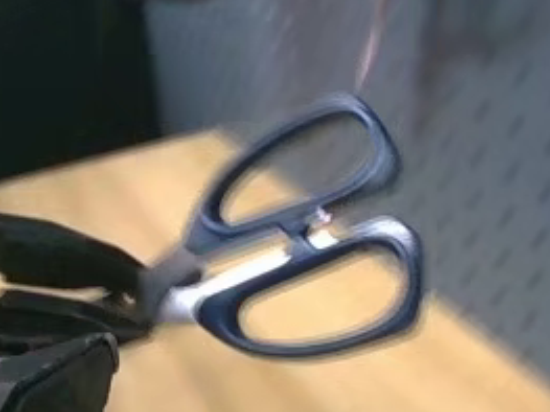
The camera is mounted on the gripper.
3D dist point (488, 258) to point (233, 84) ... 33.1 centimeters.
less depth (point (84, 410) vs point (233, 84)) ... Point (84, 410).
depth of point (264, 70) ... 64.1 centimeters.
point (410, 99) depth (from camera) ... 46.3 centimeters.
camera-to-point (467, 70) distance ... 41.3 centimeters.
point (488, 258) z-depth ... 44.6 centimeters.
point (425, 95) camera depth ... 45.0 centimeters.
